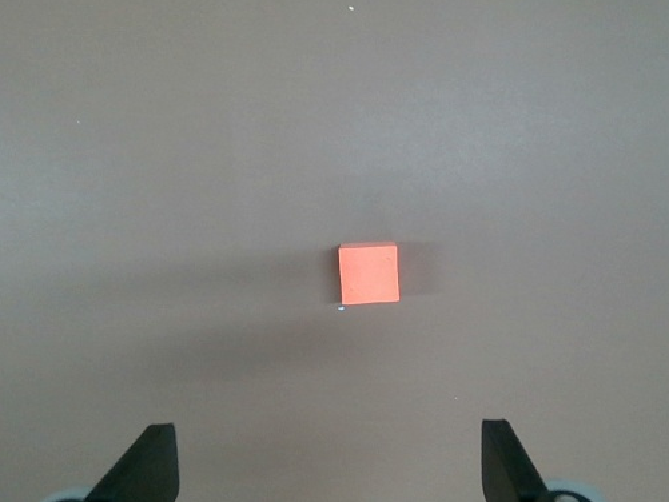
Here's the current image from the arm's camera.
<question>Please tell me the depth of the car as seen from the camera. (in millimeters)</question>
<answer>I can't tell, because I don't see any car.</answer>
